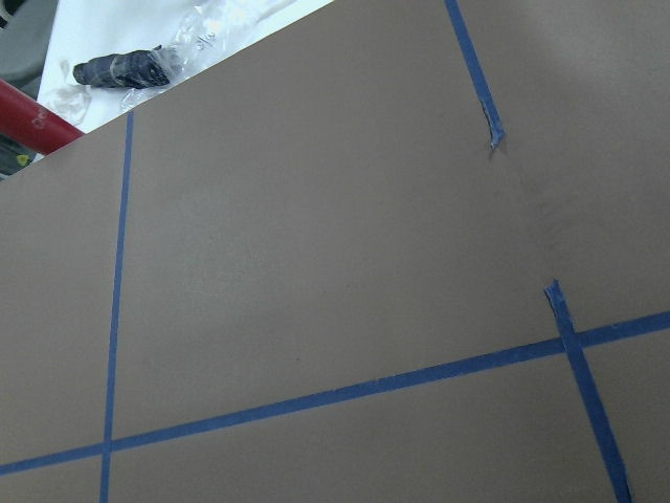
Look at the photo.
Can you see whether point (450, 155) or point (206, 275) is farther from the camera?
point (206, 275)
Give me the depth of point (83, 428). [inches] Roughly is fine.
18in
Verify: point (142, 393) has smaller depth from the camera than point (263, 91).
yep
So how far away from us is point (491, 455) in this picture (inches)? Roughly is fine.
12in
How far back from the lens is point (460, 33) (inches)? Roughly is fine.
17in
